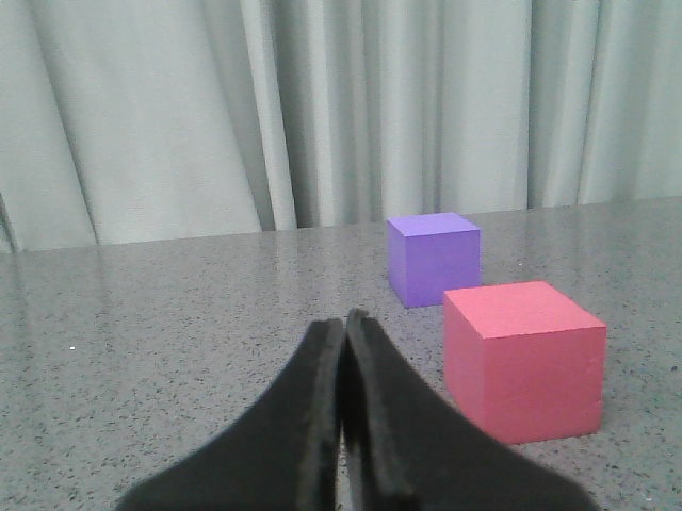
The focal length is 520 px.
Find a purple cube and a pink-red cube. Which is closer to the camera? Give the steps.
Purple cube: pixel (434, 249), depth ~ 40.1 cm
Pink-red cube: pixel (524, 350), depth ~ 24.1 cm
Depths: 24.1 < 40.1
Answer: pink-red cube
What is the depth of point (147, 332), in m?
0.397
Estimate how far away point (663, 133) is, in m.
0.718
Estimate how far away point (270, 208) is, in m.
0.679
